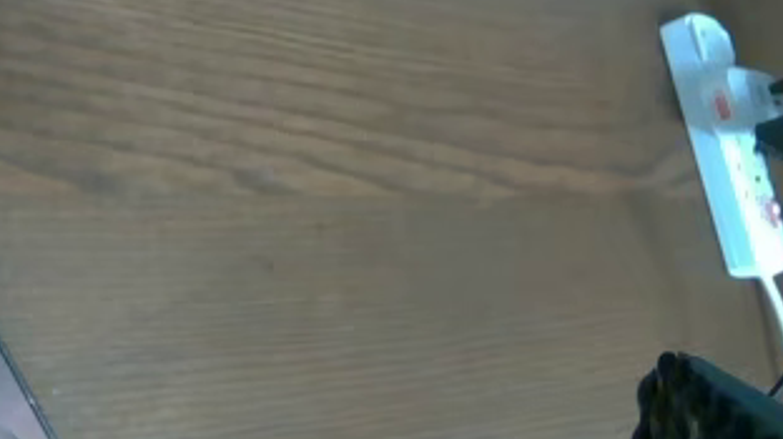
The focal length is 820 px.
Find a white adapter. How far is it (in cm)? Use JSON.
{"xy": [729, 101], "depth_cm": 59.7}
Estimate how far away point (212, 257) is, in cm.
38.6
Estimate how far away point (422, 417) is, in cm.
42.0
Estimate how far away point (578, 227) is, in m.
0.53
